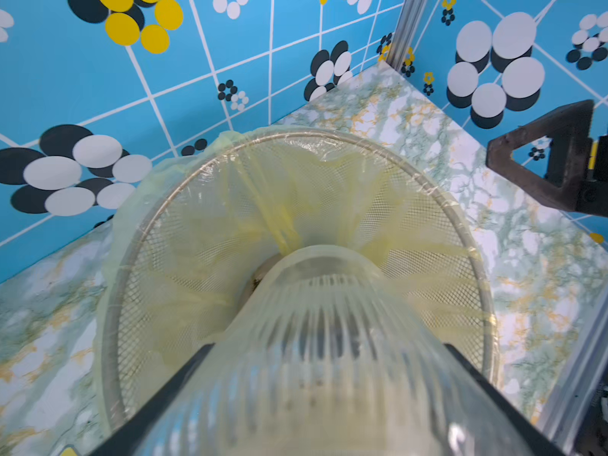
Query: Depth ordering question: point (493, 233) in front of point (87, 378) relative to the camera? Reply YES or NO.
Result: NO
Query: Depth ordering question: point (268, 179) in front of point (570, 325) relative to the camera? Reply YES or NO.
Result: YES
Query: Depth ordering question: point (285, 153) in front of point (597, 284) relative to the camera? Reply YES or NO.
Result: YES
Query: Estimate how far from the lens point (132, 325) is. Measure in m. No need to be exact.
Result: 0.17 m
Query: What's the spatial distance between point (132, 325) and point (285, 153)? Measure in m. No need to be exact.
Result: 0.17 m
